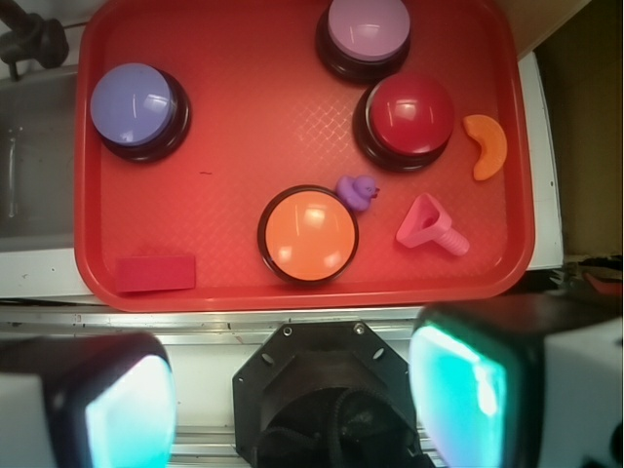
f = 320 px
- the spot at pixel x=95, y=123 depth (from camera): 0.260 meters
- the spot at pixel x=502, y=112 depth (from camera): 0.291 meters
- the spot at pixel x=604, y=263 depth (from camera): 0.275 meters
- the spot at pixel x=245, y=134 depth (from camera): 0.291 meters
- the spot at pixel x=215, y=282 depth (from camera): 0.288 meters
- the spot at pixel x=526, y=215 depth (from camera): 0.279 meters
